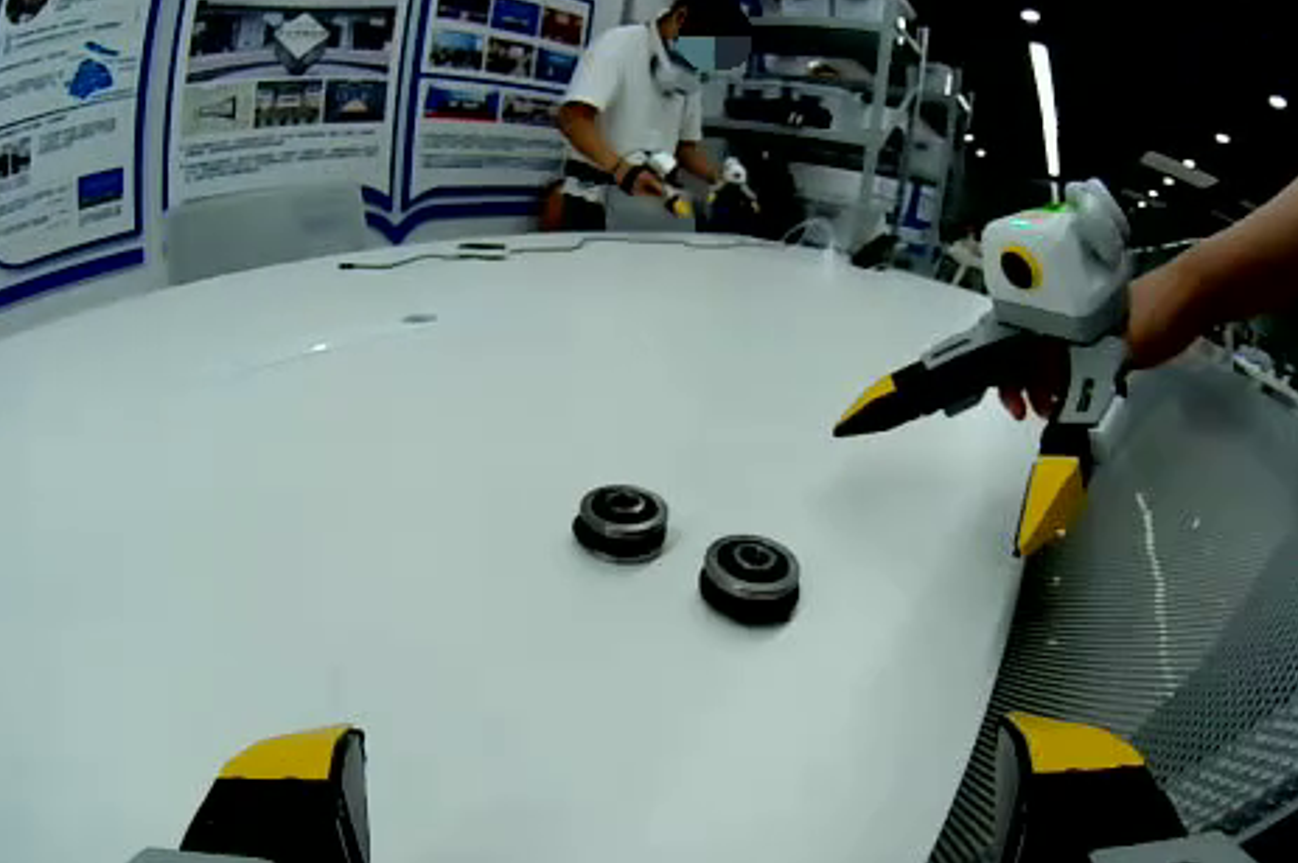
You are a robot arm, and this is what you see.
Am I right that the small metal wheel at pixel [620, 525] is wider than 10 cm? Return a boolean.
False
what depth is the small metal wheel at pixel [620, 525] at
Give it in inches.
Approx. 10.5 in.
